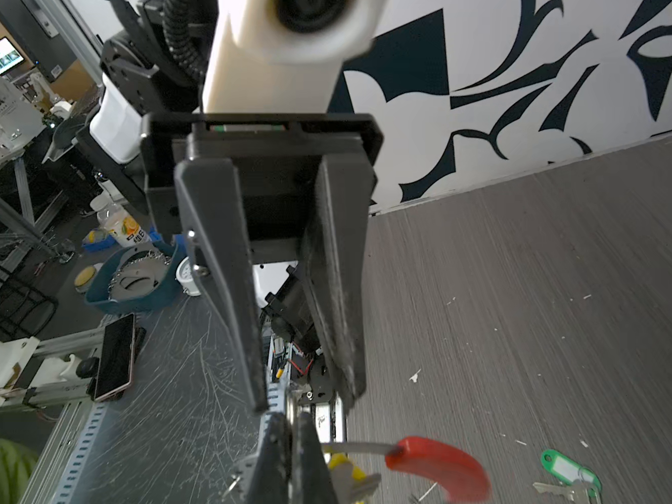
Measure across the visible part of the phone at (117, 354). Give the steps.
Real size ≈ 15.8 cm
Endpoints: (111, 396), (124, 316)
Apparent size = sqrt((124 - 111)^2 + (396 - 316)^2) = 81 px
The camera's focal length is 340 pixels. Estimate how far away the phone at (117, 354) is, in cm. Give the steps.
Depth = focal length * real size / apparent size = 340 * 15.8 / 81 = 66.3 cm
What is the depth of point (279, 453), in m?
0.075
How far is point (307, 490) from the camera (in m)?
0.066
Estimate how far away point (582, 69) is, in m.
0.560
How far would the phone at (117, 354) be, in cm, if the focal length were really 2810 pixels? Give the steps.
Depth = focal length * real size / apparent size = 2810 * 15.8 / 81 = 548.1 cm
